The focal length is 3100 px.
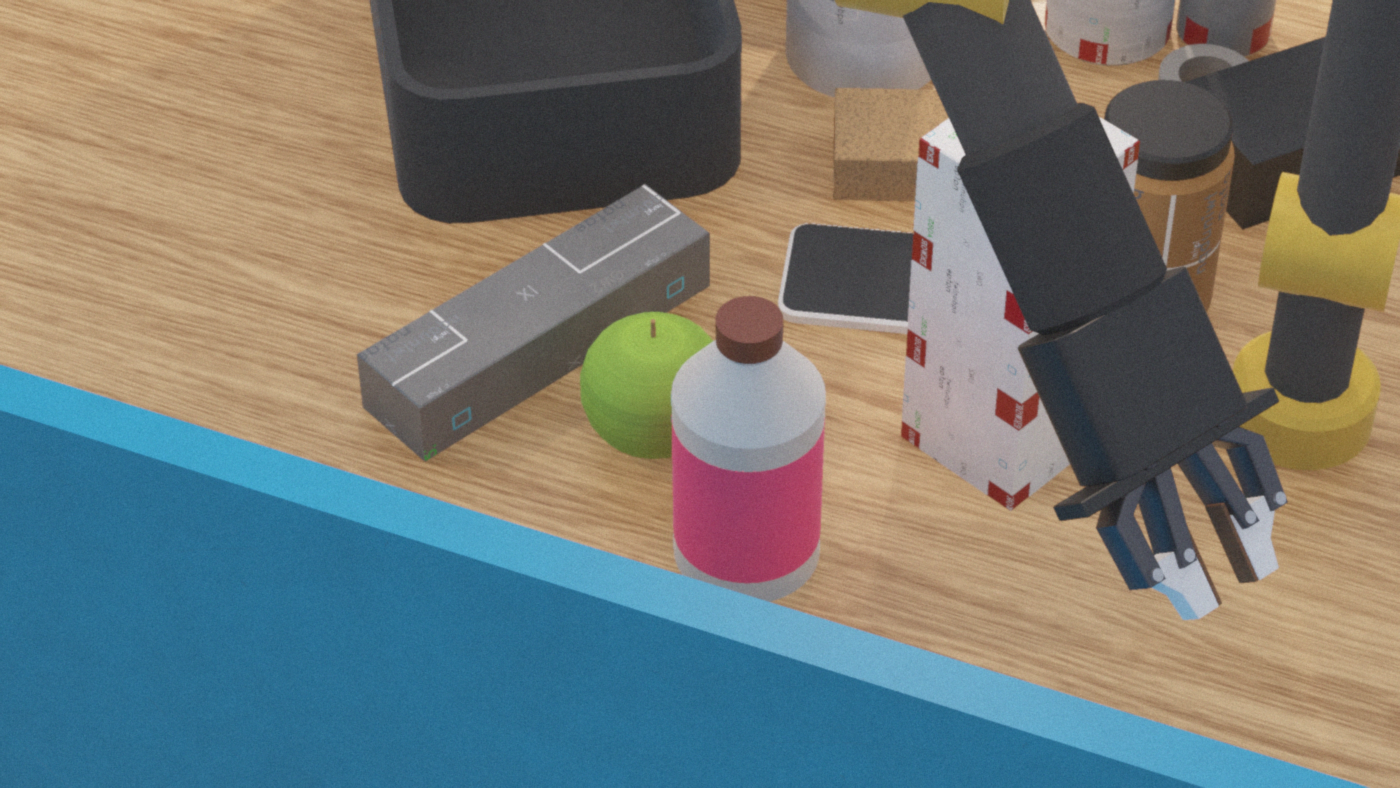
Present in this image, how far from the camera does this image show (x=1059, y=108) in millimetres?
1034

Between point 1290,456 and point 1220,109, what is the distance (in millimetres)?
172

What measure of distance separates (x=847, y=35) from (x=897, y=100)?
0.047 meters

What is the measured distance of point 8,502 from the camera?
1148 mm

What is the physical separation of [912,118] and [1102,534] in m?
0.625

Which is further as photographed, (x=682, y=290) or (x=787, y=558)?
(x=682, y=290)

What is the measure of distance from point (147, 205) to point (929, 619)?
19.42 inches

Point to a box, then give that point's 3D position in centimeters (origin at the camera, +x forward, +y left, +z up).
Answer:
(531, 321), at (152.3, 8.3, 3.6)

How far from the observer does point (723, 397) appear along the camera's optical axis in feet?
4.491

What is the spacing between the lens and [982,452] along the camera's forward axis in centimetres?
147.6

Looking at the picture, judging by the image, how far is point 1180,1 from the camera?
67.78 inches

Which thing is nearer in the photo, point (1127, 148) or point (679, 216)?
point (1127, 148)

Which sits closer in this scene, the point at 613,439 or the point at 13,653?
the point at 13,653

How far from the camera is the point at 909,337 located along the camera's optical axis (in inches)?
57.89

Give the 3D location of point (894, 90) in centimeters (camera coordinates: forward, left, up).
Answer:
(166.1, -10.4, 16.3)

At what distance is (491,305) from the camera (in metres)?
1.531

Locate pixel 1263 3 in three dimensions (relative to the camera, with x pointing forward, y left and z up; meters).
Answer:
(1.697, -0.309, 0.214)

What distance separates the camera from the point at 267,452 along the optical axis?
43.08 inches
